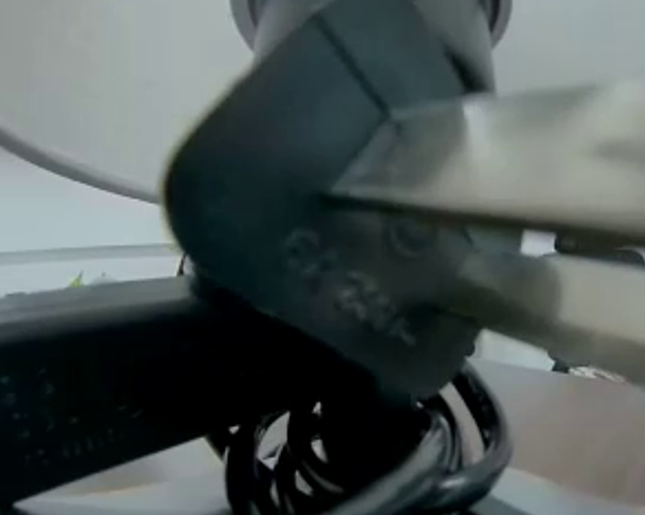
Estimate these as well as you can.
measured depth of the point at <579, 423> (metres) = 0.280
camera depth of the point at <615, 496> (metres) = 0.157
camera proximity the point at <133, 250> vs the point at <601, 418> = point at <601, 418>
